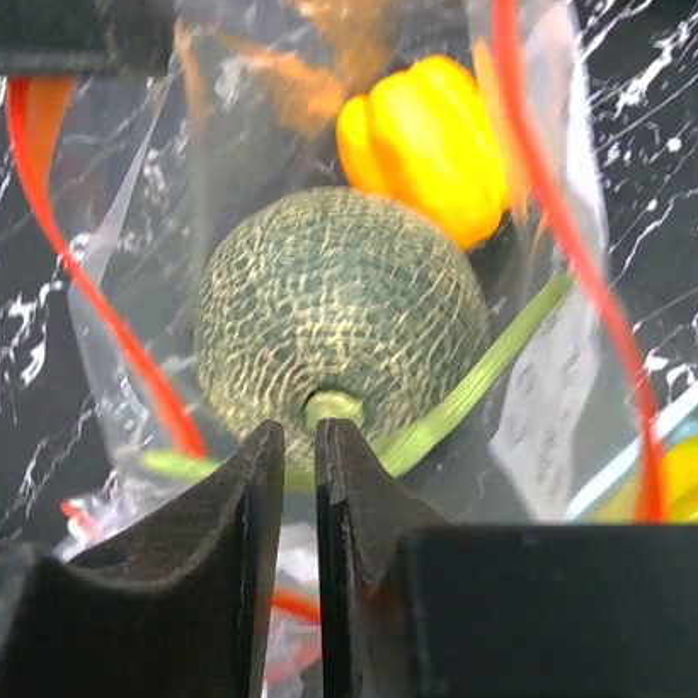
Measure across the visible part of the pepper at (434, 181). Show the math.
True size ≈ 8.2 cm
Opposite edges: (387, 77), (466, 249)
Apparent size = √((466 − 387)² + (249 − 77)²) = 189 px
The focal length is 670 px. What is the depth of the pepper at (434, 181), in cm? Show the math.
Distance from the camera = focal length × true size / apparent size = 670 × 8.2 / 189 = 29.1 cm
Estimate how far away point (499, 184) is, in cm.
28.9
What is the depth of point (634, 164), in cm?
34.6
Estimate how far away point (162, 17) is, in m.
0.13
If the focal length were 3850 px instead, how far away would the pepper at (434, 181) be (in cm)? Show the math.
Distance from the camera = focal length × true size / apparent size = 3850 × 8.2 / 189 = 167.0 cm
